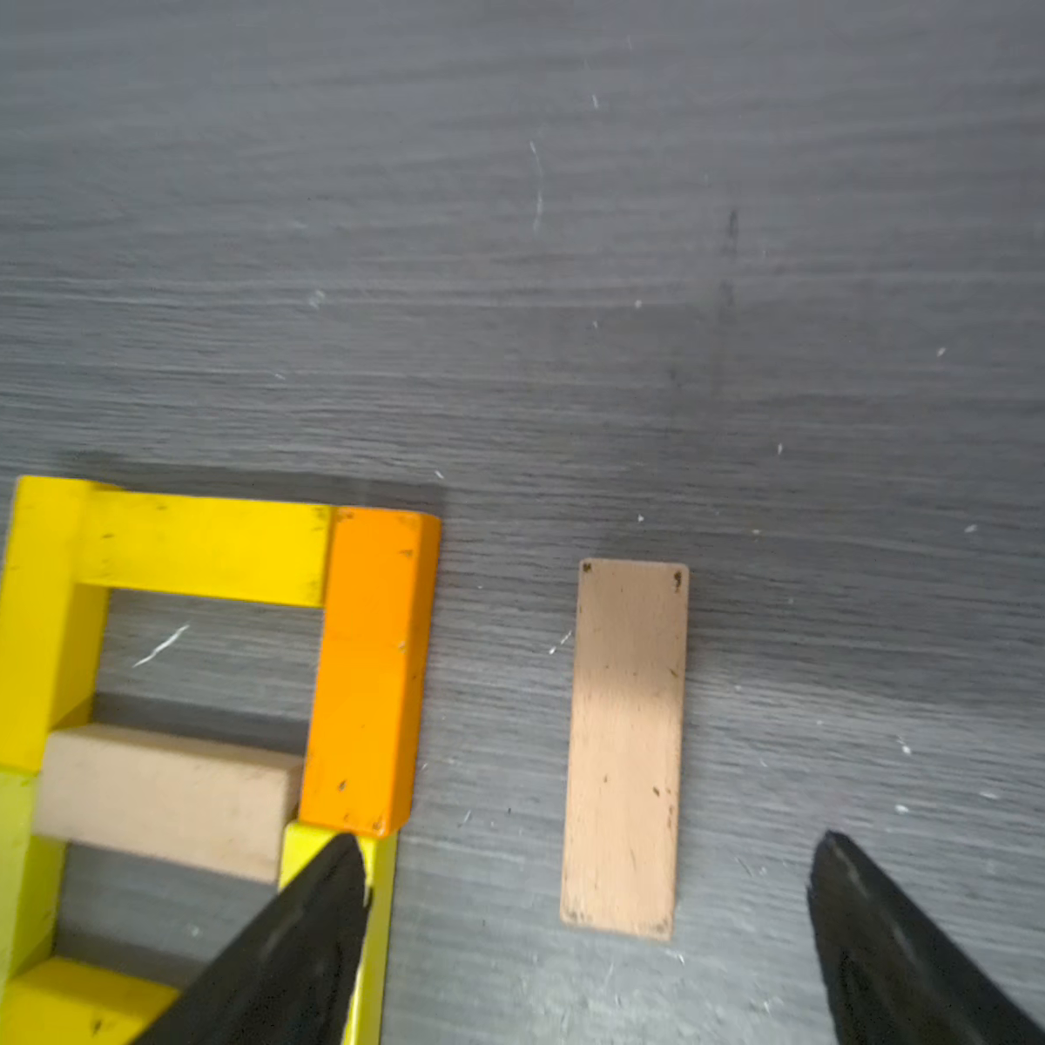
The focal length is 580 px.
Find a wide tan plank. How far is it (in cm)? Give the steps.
Pixel: (632, 596)
Edge pixels: (570, 746), (680, 751)
Span in the image = √((680 - 570)² + (751 - 746)²) = 110 px
Actual span ≈ 2.9 cm
Distance = focal length · actual span / span in the image = 580 · 2.9 / 110 = 15.3 cm
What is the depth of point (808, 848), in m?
0.156
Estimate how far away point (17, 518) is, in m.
0.200
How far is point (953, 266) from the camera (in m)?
0.165
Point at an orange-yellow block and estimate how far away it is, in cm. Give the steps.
Pixel: (382, 553)
Edge pixels: (319, 666), (423, 678)
Span in the image = √((423 - 319)² + (678 - 666)²) = 105 px
Actual span ≈ 3.1 cm
Distance = focal length · actual span / span in the image = 580 · 3.1 / 105 = 17.1 cm
